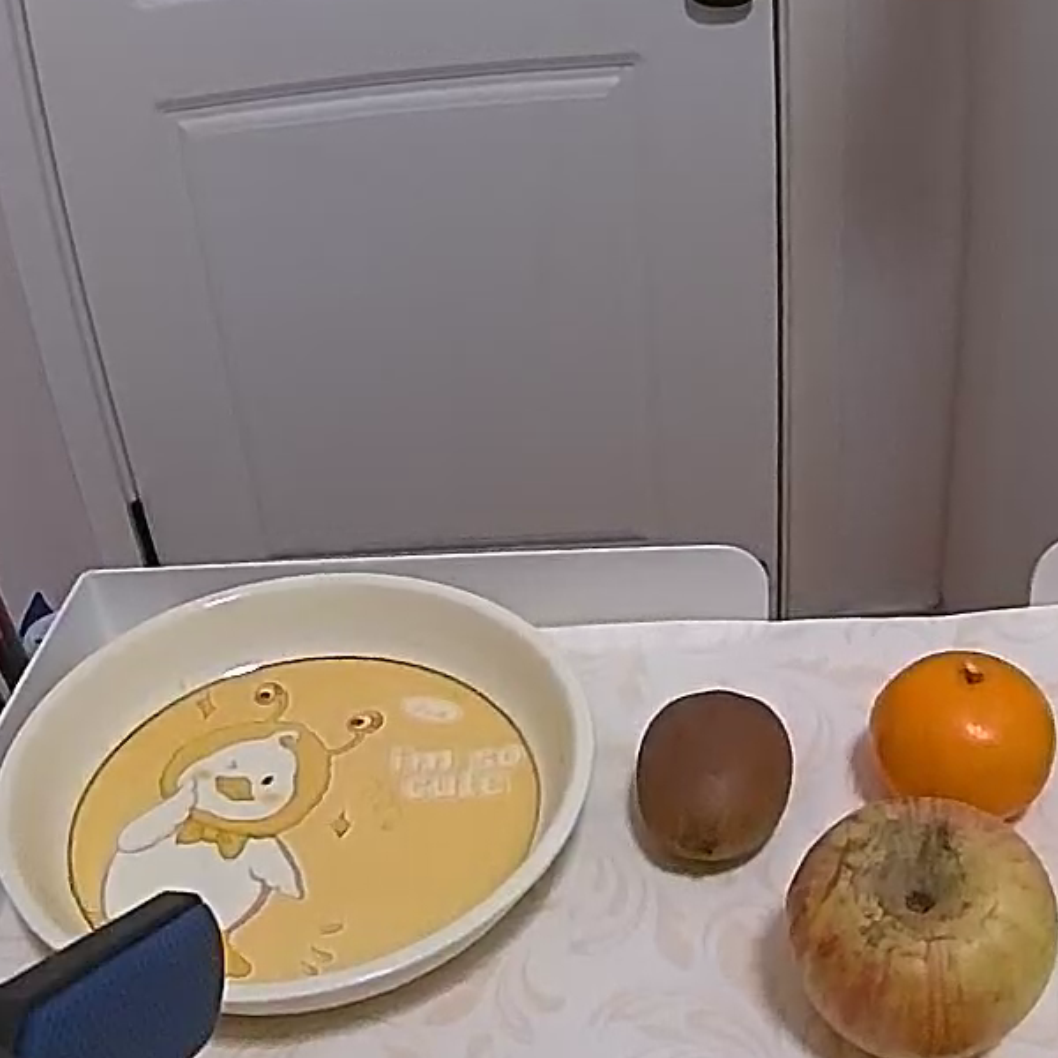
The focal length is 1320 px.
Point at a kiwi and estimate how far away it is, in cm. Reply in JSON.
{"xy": [716, 753], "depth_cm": 41.7}
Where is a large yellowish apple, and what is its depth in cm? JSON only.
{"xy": [923, 912], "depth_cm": 32.9}
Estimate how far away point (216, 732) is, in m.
0.470
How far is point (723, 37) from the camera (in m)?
1.203
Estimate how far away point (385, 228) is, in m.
1.319
